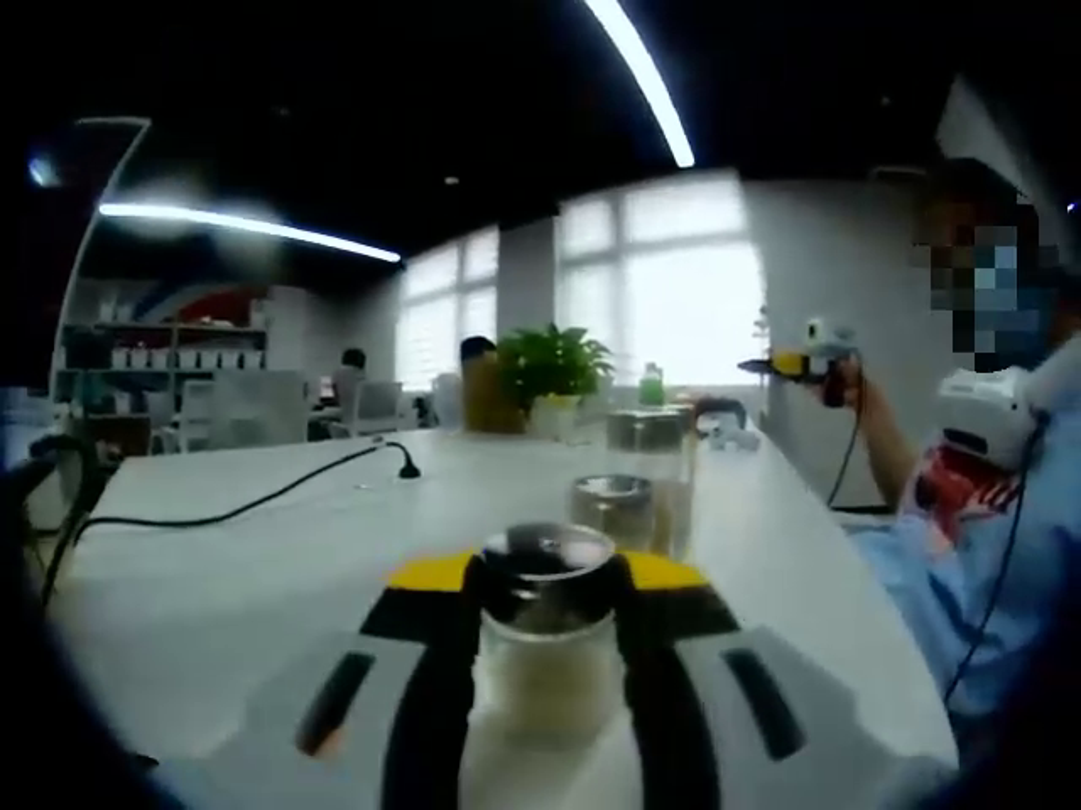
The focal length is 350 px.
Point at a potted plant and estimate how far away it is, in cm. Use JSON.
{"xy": [553, 367], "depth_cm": 107.0}
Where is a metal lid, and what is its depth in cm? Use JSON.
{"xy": [546, 583], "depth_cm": 8.6}
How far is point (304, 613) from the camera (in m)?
0.152
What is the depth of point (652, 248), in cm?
256.4
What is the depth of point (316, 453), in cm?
70.7
